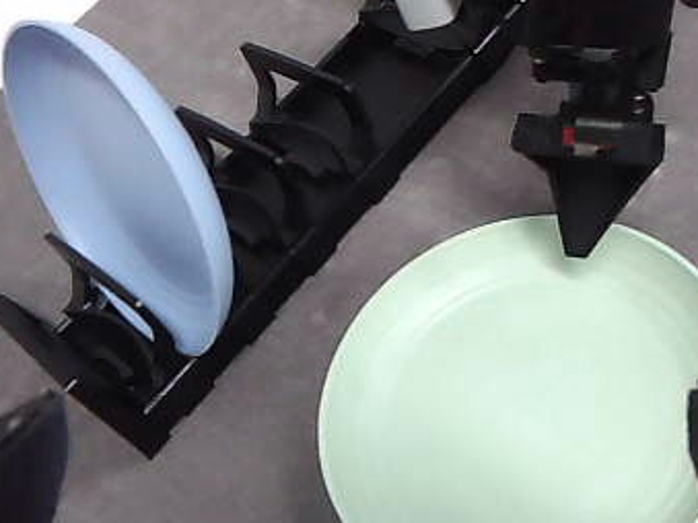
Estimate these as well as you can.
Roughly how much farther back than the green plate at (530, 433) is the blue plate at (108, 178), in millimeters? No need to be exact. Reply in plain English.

Just about 111 millimetres.

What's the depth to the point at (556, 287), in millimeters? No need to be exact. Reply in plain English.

Somewhere near 476 millimetres.

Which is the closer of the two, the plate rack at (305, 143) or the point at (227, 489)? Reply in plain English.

The point at (227, 489) is nearer the lens.

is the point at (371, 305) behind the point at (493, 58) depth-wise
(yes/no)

no

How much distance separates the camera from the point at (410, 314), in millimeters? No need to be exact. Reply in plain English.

Looks like 493 millimetres.

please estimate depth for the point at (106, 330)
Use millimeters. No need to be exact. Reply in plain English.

The point at (106, 330) sits about 564 millimetres away.

